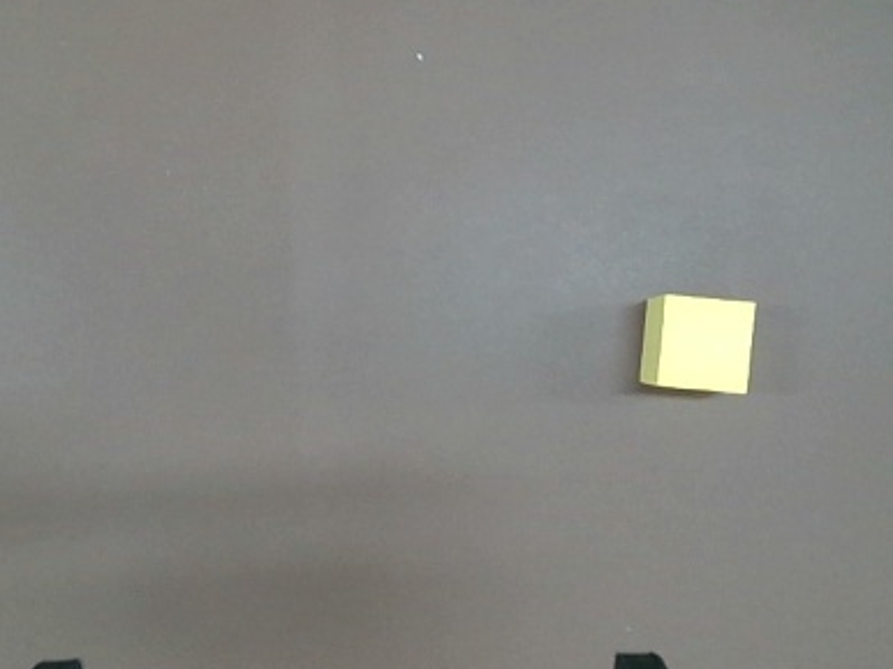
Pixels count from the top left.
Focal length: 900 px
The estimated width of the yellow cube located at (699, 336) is 7.0 centimetres.
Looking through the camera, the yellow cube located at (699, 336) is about 60.1 centimetres away.
